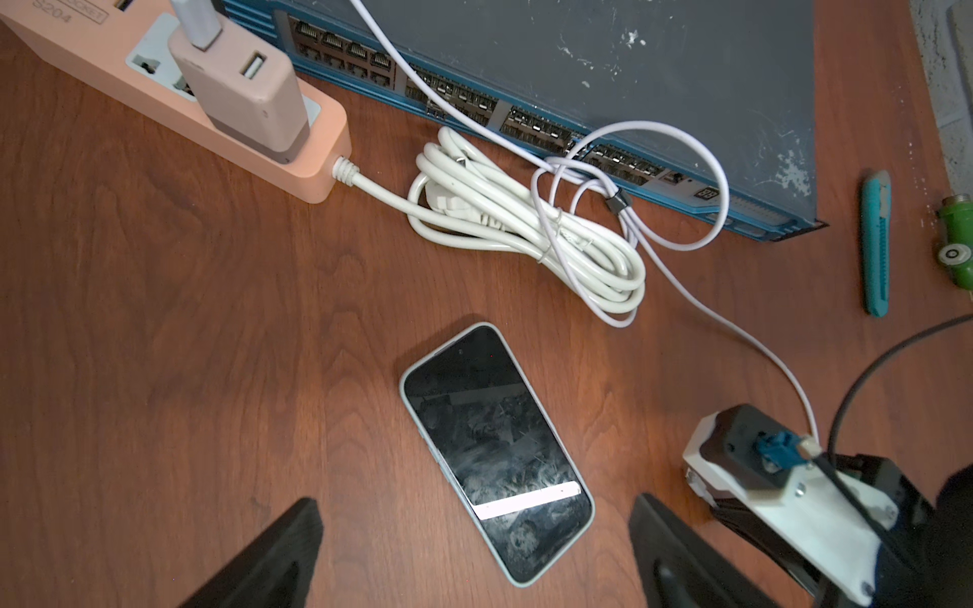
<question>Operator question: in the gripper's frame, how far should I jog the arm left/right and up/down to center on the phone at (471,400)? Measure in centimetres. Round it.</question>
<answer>1 centimetre to the left, 6 centimetres down</answer>
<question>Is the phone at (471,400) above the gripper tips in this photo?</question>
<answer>yes</answer>
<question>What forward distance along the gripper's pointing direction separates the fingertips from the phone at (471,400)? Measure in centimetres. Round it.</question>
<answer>11 centimetres</answer>
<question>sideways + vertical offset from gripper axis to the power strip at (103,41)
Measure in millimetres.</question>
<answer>180 millimetres to the left, 122 millimetres up</answer>
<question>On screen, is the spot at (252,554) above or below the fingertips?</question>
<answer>below</answer>
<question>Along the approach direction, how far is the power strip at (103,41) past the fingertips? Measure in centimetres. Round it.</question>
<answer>14 centimetres</answer>
